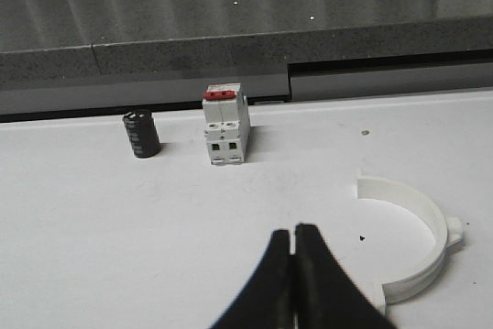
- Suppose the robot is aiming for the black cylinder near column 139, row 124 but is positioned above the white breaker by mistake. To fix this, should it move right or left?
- Left.
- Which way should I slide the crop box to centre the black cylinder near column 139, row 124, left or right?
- Left.
